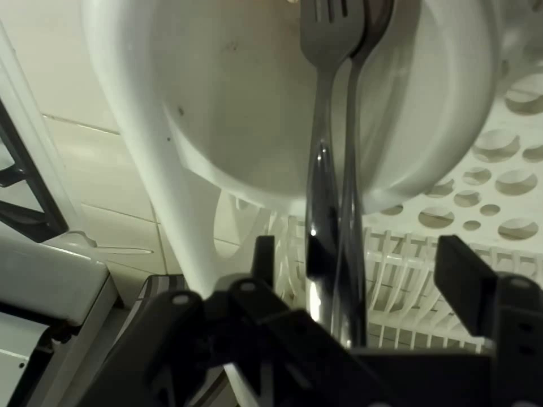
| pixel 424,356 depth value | 9.4 cm |
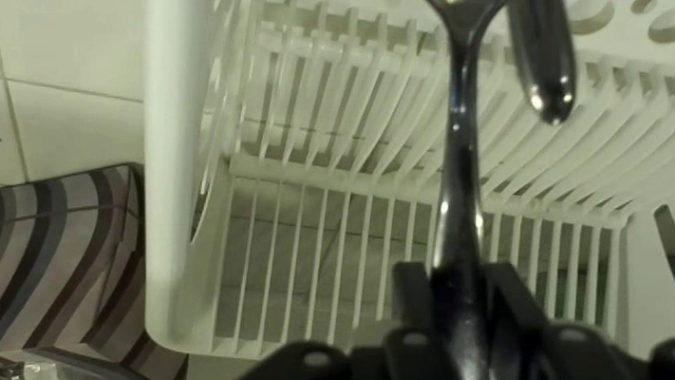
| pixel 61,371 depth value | 41.7 cm |
